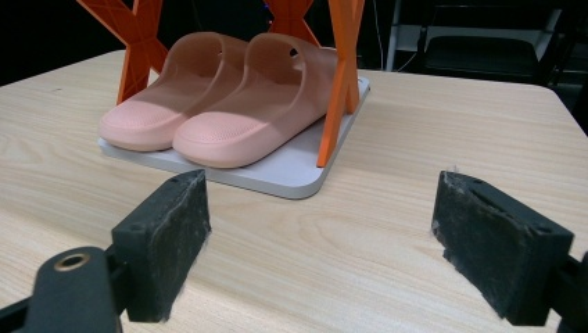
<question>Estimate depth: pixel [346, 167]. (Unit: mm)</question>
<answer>274 millimeters</answer>
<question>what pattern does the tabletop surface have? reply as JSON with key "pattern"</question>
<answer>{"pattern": "wood grain"}</answer>
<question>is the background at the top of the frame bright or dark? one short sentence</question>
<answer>The background at the top is mostly dark.</answer>
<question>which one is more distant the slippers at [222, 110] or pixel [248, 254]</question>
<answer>the slippers at [222, 110]</answer>
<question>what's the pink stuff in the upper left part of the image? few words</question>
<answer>a pair of slippers</answer>
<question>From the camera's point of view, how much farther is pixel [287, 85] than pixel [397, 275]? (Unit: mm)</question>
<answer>155 millimeters</answer>
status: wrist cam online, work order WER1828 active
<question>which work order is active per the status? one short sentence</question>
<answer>The active work order is WER1828.</answer>
